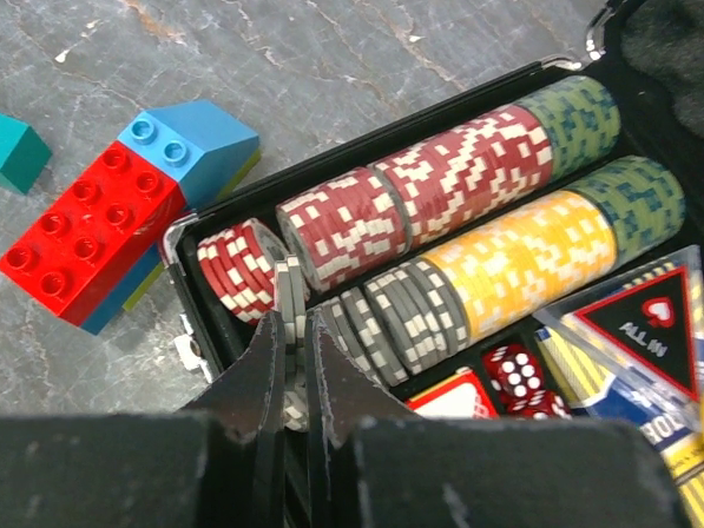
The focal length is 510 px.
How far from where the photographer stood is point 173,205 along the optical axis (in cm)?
19.2

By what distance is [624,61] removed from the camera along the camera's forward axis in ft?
0.768

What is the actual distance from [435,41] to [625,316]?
0.171 meters

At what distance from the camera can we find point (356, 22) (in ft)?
0.912

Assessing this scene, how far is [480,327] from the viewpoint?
0.190 metres

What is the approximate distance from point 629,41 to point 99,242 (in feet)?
0.770

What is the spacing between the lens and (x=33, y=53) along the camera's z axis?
24.8cm

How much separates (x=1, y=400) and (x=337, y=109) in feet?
0.664

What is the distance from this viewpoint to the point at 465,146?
205 millimetres

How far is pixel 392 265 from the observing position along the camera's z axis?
20.7 centimetres

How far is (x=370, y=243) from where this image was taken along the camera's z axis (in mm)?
193

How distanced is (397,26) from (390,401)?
250 millimetres

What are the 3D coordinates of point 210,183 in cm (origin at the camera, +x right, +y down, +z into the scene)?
(-6.0, -3.4, 20.9)

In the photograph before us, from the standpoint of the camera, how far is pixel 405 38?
27.9 cm

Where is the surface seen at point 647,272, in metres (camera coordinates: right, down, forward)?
(0.115, 0.003, 0.209)

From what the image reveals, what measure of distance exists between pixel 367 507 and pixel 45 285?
168mm

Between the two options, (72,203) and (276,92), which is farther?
(276,92)

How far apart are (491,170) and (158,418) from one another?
19.1 cm

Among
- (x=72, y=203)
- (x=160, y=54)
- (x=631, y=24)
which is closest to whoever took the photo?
(x=72, y=203)

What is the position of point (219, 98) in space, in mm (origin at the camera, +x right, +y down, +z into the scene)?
(-67, -84, 253)

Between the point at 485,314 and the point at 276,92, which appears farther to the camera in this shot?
the point at 276,92

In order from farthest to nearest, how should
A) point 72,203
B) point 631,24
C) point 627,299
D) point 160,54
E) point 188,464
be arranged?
1. point 160,54
2. point 631,24
3. point 627,299
4. point 72,203
5. point 188,464

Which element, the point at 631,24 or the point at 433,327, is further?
the point at 631,24
